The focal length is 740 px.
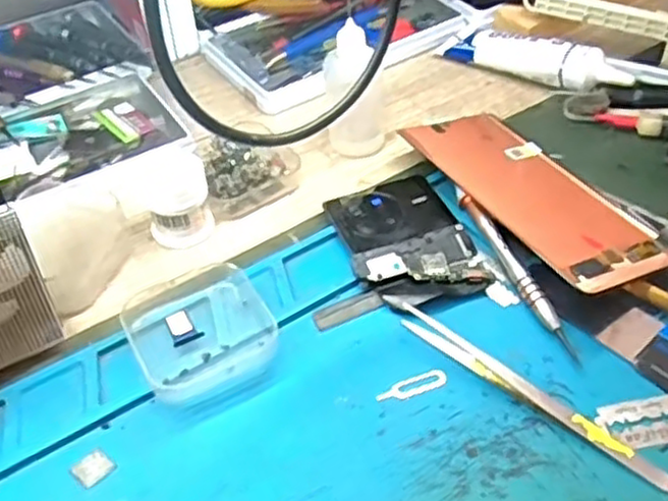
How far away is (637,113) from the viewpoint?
0.470 metres

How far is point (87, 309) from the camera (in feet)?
1.238

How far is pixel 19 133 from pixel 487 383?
331 millimetres

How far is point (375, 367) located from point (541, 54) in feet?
0.879

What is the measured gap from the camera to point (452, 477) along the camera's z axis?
306 millimetres

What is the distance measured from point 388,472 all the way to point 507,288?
0.118 m

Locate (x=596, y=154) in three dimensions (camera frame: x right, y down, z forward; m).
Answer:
(0.159, -0.058, 0.449)

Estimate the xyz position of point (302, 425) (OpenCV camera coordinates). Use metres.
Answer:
(-0.014, 0.077, 0.325)

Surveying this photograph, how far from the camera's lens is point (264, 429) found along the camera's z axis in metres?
0.323

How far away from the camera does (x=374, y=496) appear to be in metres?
0.303

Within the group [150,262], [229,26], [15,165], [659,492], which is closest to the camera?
[659,492]

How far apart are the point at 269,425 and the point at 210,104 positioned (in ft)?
0.844

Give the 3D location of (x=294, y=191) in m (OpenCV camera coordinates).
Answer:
(-0.023, -0.035, 0.440)

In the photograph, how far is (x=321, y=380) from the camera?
0.341 metres

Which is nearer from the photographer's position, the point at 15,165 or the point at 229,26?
the point at 15,165

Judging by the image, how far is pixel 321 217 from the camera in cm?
41.8

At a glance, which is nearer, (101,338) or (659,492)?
(659,492)

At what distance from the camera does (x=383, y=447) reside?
318 millimetres

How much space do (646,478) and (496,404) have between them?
66 mm

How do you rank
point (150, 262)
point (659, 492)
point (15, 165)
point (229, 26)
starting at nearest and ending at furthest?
1. point (659, 492)
2. point (150, 262)
3. point (15, 165)
4. point (229, 26)

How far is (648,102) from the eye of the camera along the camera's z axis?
0.469 m

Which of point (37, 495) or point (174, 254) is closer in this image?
point (37, 495)

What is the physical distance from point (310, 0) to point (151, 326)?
0.993ft
